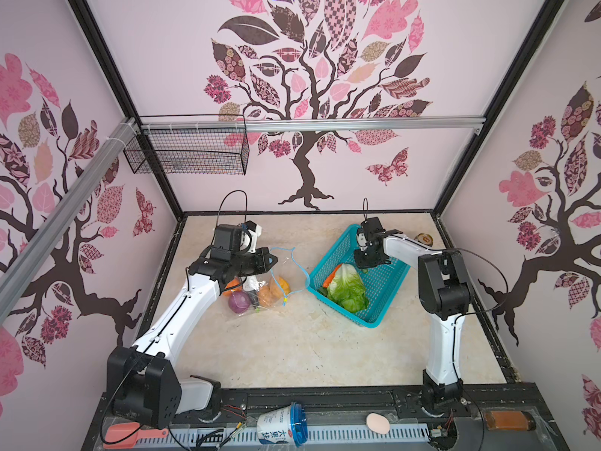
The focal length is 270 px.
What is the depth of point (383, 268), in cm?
104.7
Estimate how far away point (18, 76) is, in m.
0.556
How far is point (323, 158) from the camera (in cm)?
107.9
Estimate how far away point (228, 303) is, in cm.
92.0
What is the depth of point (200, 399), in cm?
61.1
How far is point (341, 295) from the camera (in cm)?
88.9
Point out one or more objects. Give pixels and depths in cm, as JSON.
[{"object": "brown toy walnut", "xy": [265, 294], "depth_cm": 91.4}, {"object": "purple toy onion", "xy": [239, 301], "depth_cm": 89.8}, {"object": "red plastic spatula", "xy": [142, 433], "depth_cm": 71.7}, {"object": "brown amber bottle", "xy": [523, 420], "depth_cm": 69.9}, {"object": "white slotted cable duct", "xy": [186, 436], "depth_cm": 72.0}, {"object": "pink egg shaped toy", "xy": [378, 423], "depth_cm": 72.1}]
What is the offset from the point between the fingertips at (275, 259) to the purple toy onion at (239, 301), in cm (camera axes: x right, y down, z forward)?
-12.8, 14.4, 8.0
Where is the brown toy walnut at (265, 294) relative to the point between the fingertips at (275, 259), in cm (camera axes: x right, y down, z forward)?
-4.4, 12.3, 9.5
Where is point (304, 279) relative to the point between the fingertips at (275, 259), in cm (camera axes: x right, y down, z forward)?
8.8, 6.6, 4.6
